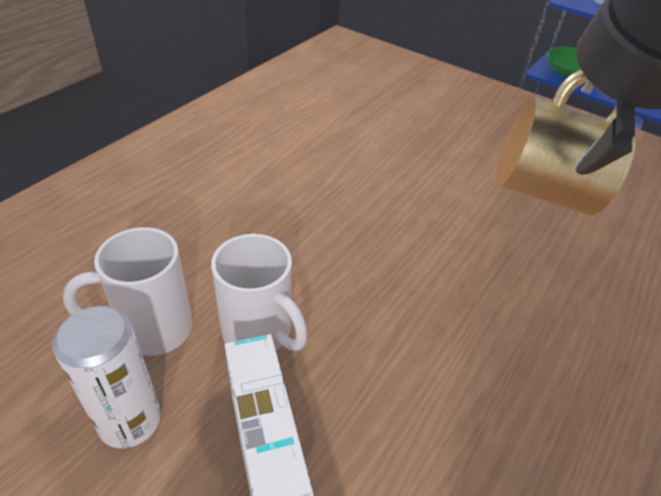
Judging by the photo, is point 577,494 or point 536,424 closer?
point 577,494

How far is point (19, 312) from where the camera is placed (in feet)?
1.791

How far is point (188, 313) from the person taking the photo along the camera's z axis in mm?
526

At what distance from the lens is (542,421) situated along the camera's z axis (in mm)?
493

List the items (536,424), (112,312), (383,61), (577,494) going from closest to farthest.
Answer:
(112,312), (577,494), (536,424), (383,61)

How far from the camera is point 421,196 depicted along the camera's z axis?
719mm

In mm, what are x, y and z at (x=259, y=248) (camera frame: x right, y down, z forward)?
(-69, 1, 514)

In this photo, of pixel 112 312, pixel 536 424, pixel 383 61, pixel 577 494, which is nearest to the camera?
pixel 112 312

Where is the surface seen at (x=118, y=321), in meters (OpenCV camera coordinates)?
(-0.154, 0.053, 0.383)

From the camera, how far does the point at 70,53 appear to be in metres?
2.007

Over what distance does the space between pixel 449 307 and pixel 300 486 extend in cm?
29.3

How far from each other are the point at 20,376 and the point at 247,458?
269mm

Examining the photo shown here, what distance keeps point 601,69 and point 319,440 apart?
1.186 feet

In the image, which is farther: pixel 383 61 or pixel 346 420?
pixel 383 61

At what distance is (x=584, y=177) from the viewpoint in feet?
1.335

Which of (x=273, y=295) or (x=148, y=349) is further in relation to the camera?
(x=148, y=349)

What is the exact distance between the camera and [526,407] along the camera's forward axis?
1.648 ft

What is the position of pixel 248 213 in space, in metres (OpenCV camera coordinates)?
(-0.105, -0.044, 0.674)

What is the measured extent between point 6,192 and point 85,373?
59.09 inches

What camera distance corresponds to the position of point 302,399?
19.48 inches

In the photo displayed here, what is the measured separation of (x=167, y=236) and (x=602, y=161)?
0.361 metres

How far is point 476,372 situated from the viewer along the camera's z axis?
20.73 inches

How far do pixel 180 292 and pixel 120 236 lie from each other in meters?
0.075
